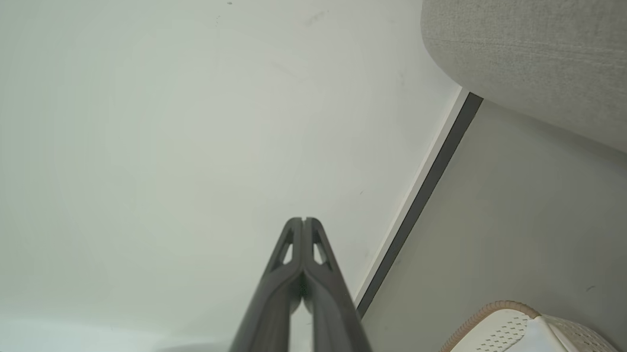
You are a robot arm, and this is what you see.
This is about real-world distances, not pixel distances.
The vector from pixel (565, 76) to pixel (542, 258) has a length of 410 mm.
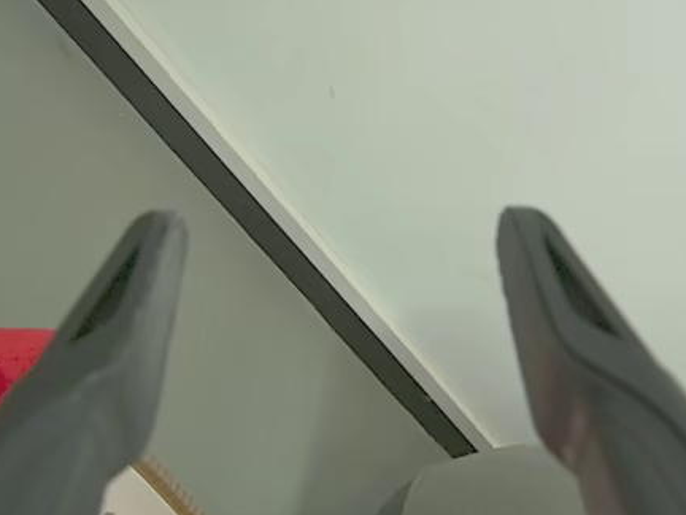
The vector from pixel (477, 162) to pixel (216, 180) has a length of 290 mm.
